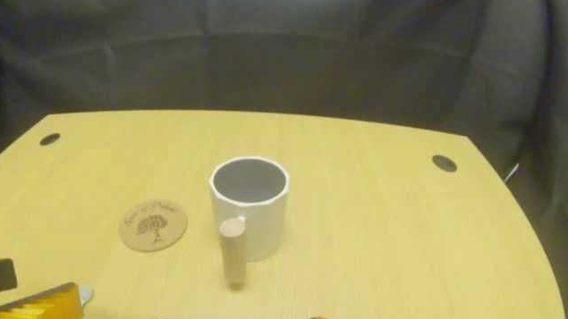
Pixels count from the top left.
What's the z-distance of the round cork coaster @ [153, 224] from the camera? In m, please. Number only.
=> 0.334
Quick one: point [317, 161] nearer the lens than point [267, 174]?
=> No
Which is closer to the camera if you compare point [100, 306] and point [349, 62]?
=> point [100, 306]
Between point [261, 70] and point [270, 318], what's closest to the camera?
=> point [270, 318]
